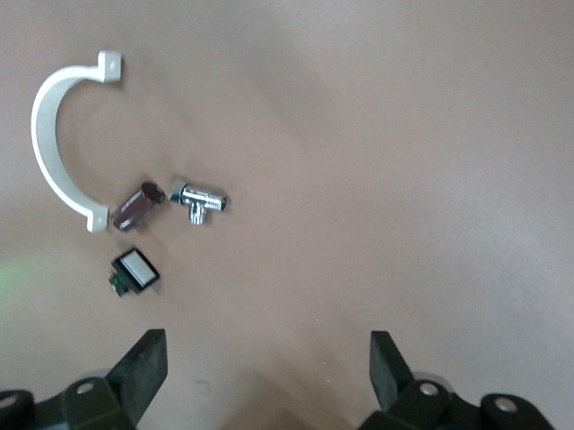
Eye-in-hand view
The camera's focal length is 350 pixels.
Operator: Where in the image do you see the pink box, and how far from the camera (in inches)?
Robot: I can't find the pink box in this picture.
Operator: is there a shiny chrome fitting here
Robot: yes
Operator: Point to the dark reddish cylinder, then give the depth in inches.
Robot: x=134, y=206, 14.8 inches
Operator: What's the distance from my viewpoint to the white plastic half-round clamp, in inches?
Robot: 15.5 inches
Operator: depth from camera for the spot at pixel x=129, y=245
In inches, please.
Robot: 16.8 inches
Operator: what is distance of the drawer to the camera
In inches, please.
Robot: I can't see the drawer here.
